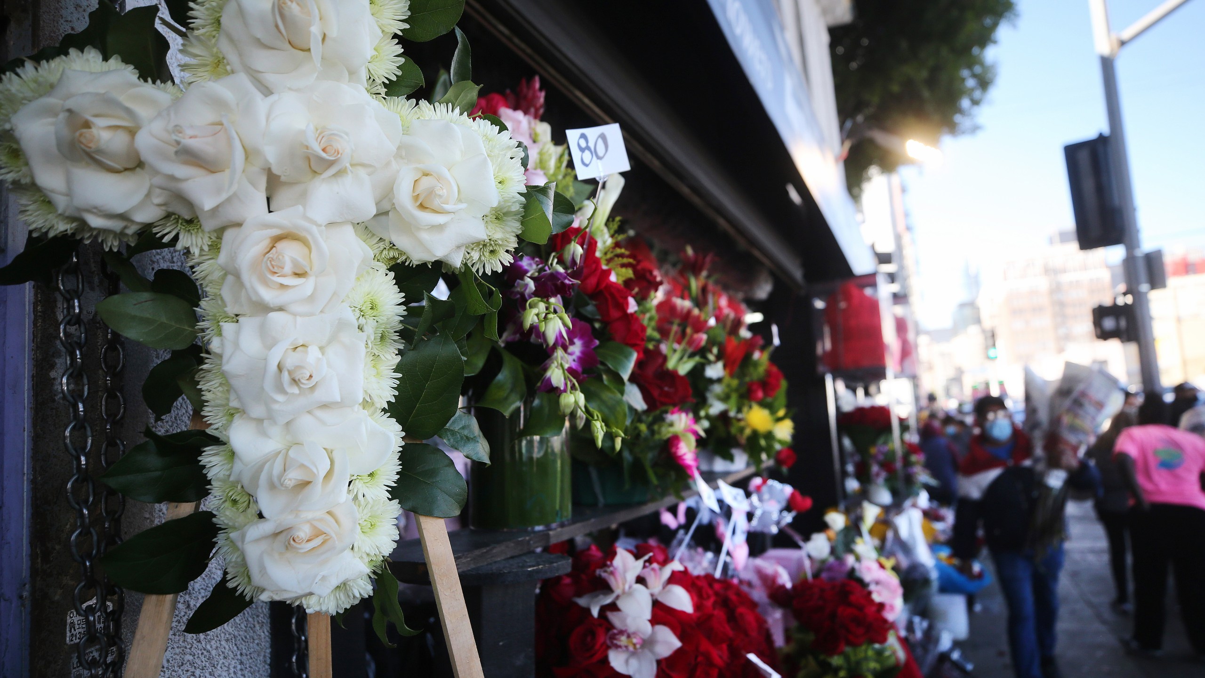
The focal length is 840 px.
Which sits further from the lens, the green vase at pixel (519, 475) or the wooden easel leg at pixel (154, 621)?
Answer: The green vase is the farther one.
What's the z-distance of the surface at (317, 81) from the camera?
Answer: The camera is 66.1 cm from the surface at (317, 81).
Calculate the distance from the surface at (124, 36) to the green vase at pixel (519, 475).
Answer: About 63.3 cm.
Could you work out the distance between the wooden easel leg at pixel (154, 621) and the surface at (317, 81)?
Answer: I get 44.2 cm.
Checking: how far is the surface at (28, 90) from the surface at (394, 221)?
Answer: Around 27.6 cm, point to point.
What depth does the camera see the surface at (28, 90) at?
Answer: Roughly 62.1 cm.
Please report the distance between the lens and the surface at (394, 221).
Answer: About 68.4 cm from the camera.
